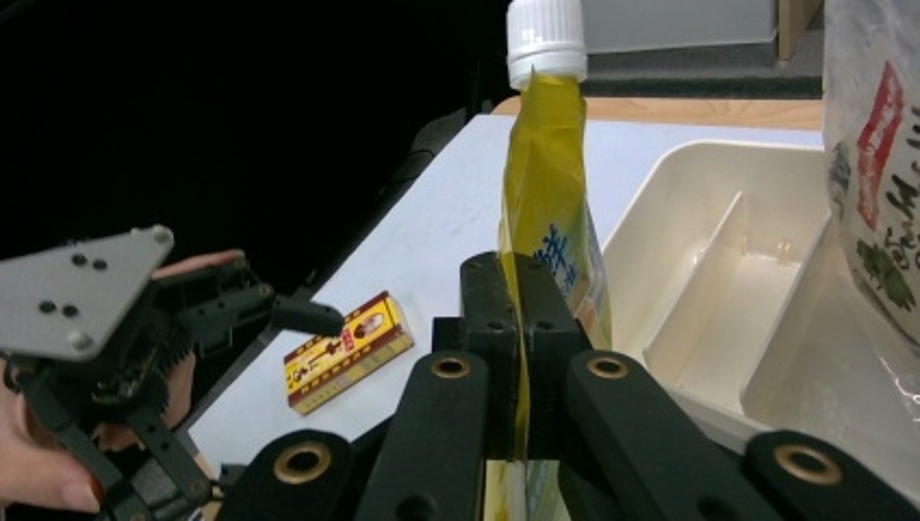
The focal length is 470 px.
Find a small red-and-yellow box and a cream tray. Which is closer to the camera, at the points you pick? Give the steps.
Small red-and-yellow box: pixel (343, 352), depth ≈ 41.5 cm
Cream tray: pixel (749, 294), depth ≈ 30.4 cm
Comparison: 30.4 < 41.5
Closer: cream tray
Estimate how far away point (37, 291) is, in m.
0.173
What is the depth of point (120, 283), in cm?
18.4
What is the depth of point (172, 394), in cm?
24.4
